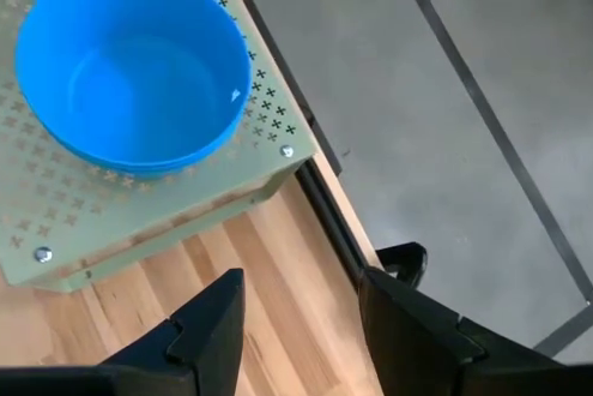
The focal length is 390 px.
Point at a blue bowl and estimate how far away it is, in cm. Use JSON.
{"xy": [133, 66], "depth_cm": 24.6}
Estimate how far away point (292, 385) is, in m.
0.382
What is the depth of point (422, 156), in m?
1.516
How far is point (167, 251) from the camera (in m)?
0.378
